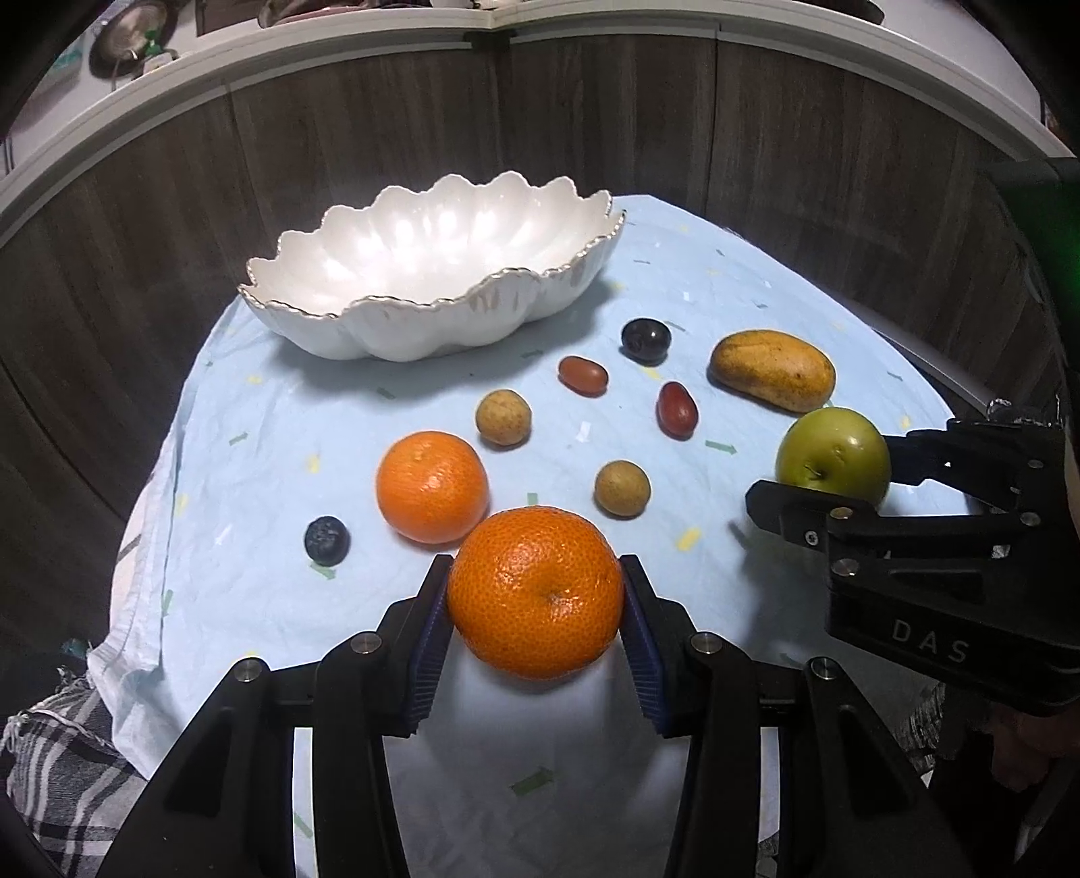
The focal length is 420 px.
If a robot mixed up left and right and fetched what it thought was the right one of the dull orange fruit near column 534, row 589 and the apple in this image, which would it bring, the apple or the dull orange fruit near column 534, row 589?
The dull orange fruit.
Going from the bottom of the image toward the top, which do you get to later: the apple or the dull orange fruit near column 534, row 589?
The apple.
With x counting up from the image's left edge, would assigning the apple's x to the dull orange fruit near column 534, row 589 by mistake give an x that is too small or too large?
Too large.
